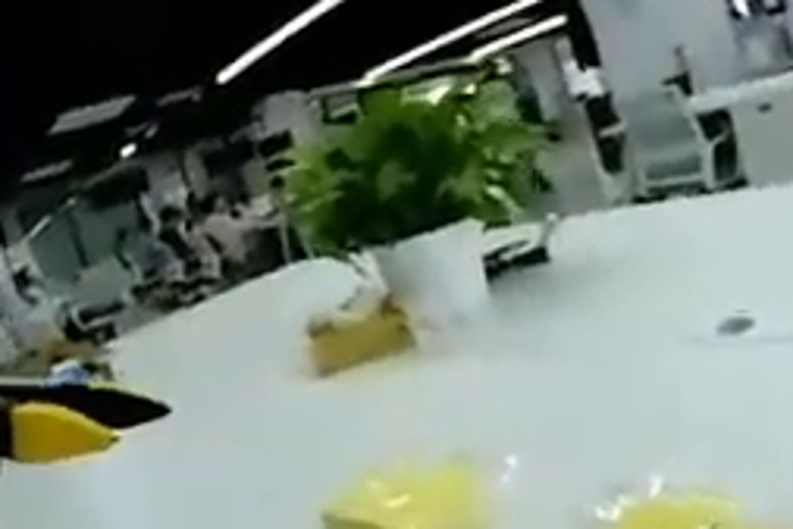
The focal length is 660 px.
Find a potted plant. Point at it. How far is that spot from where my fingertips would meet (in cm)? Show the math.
Where the fingertips would meet: at (395, 522), depth ≈ 12.8 cm
Potted plant: at (402, 186), depth ≈ 81.1 cm
Ahead = object depth - fingertip depth = 81.1 - 12.8 = 68.3 cm
Right of the fingertips ≈ 6.5 cm
Down from the fingertips ≈ -13.7 cm
Distance = √(ahead² + right² + down²) = √(68.3² + 6.5² + (-13.7)²) = 70.0 cm
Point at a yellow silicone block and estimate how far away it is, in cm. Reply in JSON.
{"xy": [402, 521], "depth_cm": 36.8}
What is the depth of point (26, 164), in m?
5.477
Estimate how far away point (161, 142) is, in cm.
567.8
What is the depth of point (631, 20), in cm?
491.1
